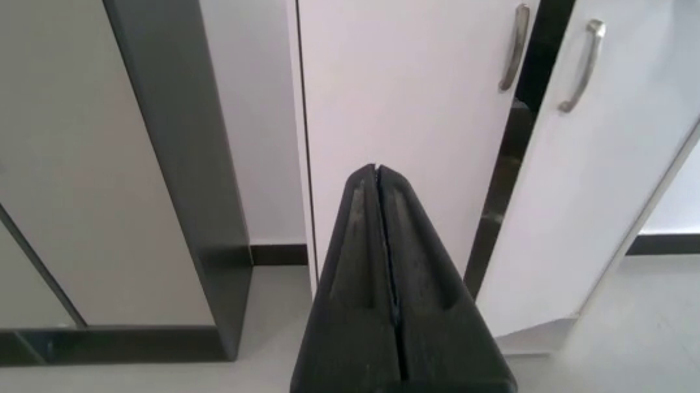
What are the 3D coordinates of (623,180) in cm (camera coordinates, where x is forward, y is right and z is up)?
(52.4, 33.4, 2.0)

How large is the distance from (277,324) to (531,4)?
689mm

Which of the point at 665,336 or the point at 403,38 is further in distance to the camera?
the point at 665,336

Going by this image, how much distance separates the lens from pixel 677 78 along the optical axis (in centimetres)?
44.1

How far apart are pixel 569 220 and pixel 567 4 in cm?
28.5

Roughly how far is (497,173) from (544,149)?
0.058 meters

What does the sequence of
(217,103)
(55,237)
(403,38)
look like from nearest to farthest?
(403,38), (55,237), (217,103)

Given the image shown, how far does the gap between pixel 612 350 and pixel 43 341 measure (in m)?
1.030

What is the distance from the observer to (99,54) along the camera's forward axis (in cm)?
39.8

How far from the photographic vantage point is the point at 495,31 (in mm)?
405

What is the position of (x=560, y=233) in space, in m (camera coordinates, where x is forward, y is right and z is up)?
(0.582, 0.284, -0.050)

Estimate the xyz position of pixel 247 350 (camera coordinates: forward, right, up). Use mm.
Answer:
(791, -191, -288)

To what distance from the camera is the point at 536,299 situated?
0.677 metres

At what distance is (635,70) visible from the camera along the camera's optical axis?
435mm

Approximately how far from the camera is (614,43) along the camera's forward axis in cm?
41.7

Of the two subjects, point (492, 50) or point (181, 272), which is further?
point (181, 272)

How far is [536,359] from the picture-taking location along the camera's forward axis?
2.589 ft

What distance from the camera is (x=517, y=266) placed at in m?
0.622

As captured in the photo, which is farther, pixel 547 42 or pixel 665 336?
pixel 665 336

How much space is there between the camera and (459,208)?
0.547 m

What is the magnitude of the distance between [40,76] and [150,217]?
0.197 metres

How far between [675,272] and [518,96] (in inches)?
30.31

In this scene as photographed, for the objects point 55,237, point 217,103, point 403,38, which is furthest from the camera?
point 217,103
